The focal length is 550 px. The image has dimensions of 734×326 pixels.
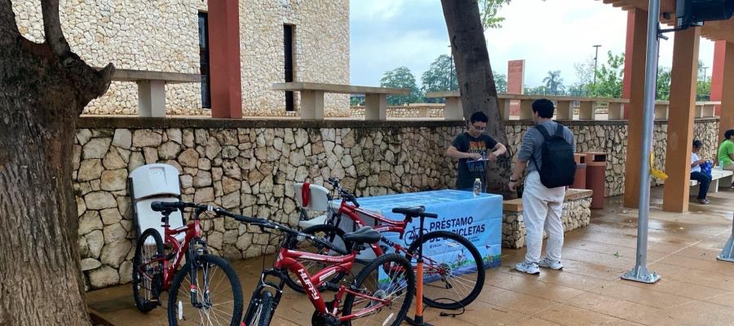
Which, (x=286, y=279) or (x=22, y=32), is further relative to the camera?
(x=22, y=32)

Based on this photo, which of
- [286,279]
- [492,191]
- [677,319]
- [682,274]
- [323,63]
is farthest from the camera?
[323,63]

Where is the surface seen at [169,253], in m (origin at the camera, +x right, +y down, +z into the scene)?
(-1.48, 0.68, 4.09)

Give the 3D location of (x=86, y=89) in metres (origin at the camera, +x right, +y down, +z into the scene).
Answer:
(-1.85, -0.49, 3.60)

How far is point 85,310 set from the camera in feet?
11.8

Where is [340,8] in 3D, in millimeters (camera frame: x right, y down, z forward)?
(-839, -4892, 17297)

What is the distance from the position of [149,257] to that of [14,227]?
1350 millimetres

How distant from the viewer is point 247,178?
601 centimetres

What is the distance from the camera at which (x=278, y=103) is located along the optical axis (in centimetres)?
1562

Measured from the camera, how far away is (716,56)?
640 inches

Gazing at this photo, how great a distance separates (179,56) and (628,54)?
10.3 metres

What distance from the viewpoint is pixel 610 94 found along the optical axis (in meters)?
27.7

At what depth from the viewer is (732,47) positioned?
45.0ft

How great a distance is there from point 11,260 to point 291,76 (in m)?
13.3

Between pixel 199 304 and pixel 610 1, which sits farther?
pixel 610 1

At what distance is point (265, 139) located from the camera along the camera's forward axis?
6.15m

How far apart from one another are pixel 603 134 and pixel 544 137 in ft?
23.8

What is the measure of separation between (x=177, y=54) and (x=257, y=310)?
11731 millimetres

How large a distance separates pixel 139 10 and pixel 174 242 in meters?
10.6

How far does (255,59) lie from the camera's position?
48.8 ft

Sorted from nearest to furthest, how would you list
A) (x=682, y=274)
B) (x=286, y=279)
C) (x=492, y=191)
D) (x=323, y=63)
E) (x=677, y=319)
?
1. (x=286, y=279)
2. (x=677, y=319)
3. (x=682, y=274)
4. (x=492, y=191)
5. (x=323, y=63)

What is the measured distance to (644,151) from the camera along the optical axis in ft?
16.8

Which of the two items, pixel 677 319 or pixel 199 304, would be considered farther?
pixel 677 319
